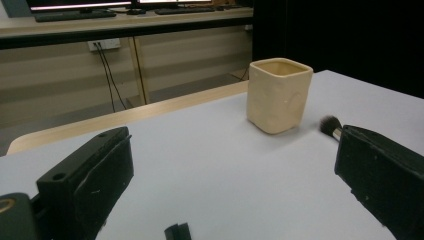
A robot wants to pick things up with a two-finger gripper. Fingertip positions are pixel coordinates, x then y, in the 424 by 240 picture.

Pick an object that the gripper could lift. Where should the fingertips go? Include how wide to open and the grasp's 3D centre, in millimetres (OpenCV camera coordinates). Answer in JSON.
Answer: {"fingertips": [[326, 140], [343, 126]], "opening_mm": 62, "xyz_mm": [209, 21, 366]}

